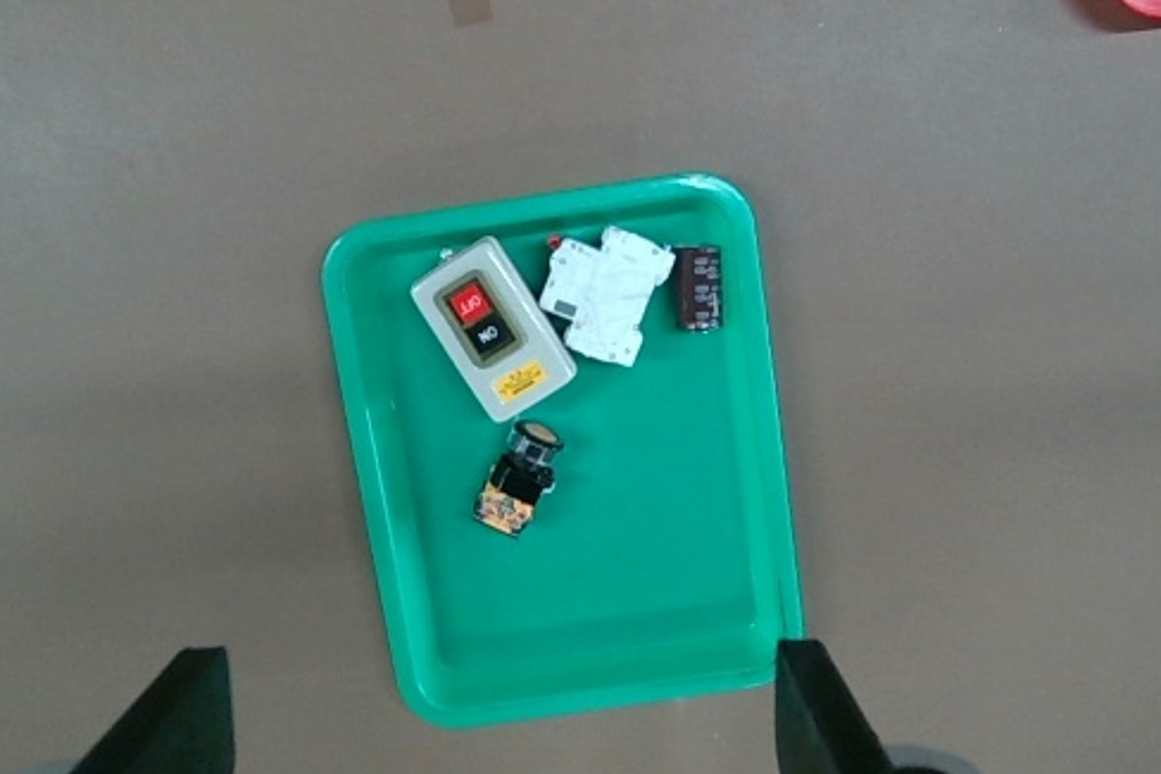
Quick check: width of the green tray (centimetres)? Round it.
around 26 centimetres
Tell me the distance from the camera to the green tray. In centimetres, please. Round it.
around 61 centimetres
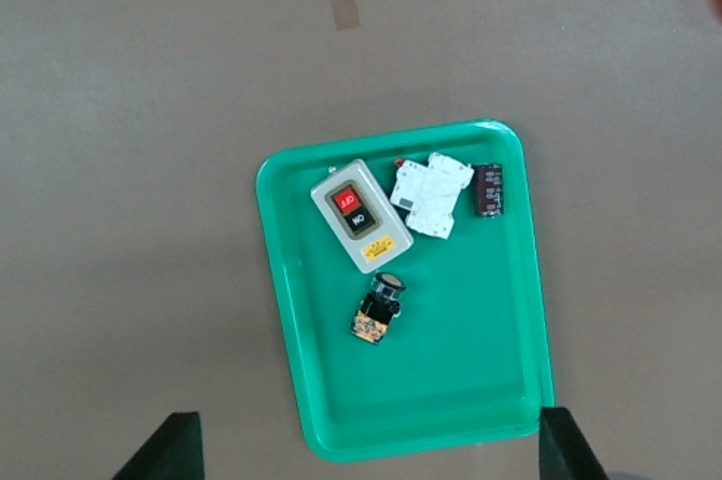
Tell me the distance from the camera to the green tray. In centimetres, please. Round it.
around 61 centimetres
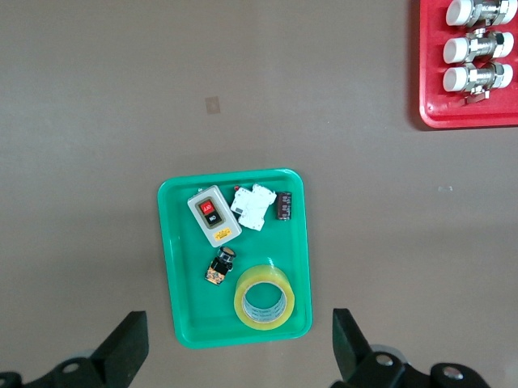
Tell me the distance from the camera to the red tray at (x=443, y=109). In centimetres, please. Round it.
around 59 centimetres
